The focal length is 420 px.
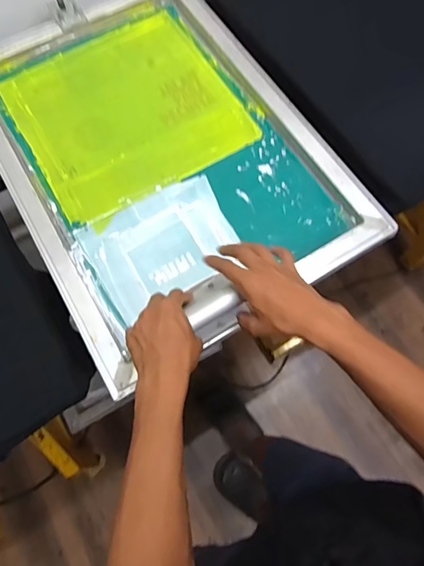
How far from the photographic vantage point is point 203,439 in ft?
4.488

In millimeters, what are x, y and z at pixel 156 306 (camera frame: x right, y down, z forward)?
(-64, 26, 479)

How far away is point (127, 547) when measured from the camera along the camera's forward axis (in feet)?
1.075

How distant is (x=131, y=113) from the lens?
2.385 feet

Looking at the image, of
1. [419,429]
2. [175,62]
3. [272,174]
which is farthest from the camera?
[175,62]

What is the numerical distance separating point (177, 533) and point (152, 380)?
0.131 meters

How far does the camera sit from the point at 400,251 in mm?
1555

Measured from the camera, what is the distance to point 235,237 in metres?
0.641

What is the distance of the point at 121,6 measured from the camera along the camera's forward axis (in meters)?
0.791

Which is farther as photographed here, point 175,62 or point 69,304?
point 175,62

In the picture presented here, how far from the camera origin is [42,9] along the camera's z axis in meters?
0.888

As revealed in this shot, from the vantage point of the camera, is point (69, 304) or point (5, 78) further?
point (5, 78)

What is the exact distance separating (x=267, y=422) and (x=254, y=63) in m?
1.059

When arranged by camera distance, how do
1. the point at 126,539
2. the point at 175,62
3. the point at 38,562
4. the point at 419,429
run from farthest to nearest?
the point at 38,562, the point at 175,62, the point at 419,429, the point at 126,539

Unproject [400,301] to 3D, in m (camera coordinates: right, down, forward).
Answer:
(0.662, 0.064, 1.460)

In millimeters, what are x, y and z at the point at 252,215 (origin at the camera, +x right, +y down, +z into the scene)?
(64, -107, 655)

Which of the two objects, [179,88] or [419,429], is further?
[179,88]

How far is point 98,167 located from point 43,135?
0.119 metres

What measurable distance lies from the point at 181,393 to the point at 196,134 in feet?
1.542

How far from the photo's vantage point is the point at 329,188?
649 mm

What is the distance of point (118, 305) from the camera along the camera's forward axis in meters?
0.603

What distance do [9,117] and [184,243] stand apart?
39.9 cm

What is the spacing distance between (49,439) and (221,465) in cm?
52.9
